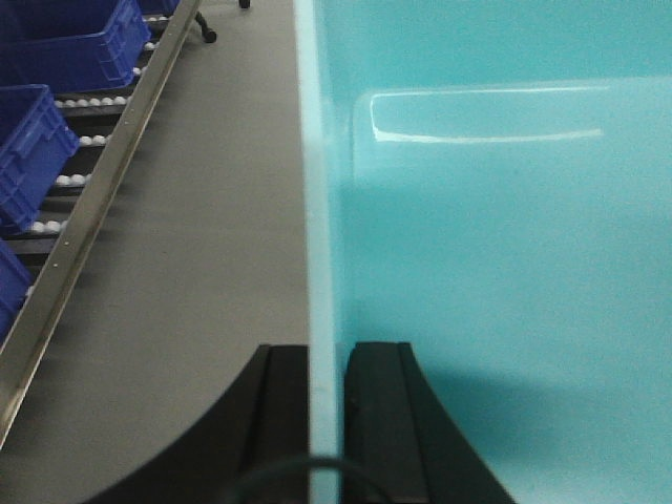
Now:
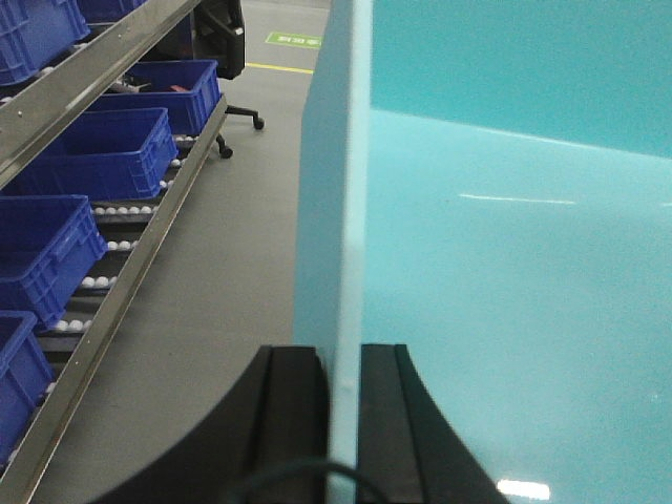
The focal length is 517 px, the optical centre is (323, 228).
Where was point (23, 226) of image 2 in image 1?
out of view
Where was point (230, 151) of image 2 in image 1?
[214, 34]
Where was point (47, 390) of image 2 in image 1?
[26, 293]
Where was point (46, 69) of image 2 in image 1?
out of view
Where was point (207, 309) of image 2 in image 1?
[197, 205]
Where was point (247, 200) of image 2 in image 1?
[234, 87]
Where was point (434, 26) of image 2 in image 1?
out of view
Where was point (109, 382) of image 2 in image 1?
[101, 282]
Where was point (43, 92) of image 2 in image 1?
out of view
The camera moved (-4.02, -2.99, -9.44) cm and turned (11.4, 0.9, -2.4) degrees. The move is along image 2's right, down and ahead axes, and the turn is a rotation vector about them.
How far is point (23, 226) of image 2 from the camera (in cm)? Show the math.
Same point in image 1: out of view, so can't triangulate
Estimated depth ≈ 129.9 cm
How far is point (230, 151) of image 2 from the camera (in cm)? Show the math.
Same point in image 1: (214, 34)
Lens distortion: small
Without the rotation = (214, 34) rotated by (-11.4, -0.9, 2.4) degrees = (217, 140)
Disparity in x = 217 - 230 = -13 px
Pixels from centre = 217 - 323 = -106 px
Depth = (focal length × move right - pixels from centre × move ahead) / disparity = (517 × (-4.02) - (-106) × (-9.44)) / (-13) = (-2078.34 - 1000.64) / (-13) = -3078.98 / (-13) = 236.8 cm
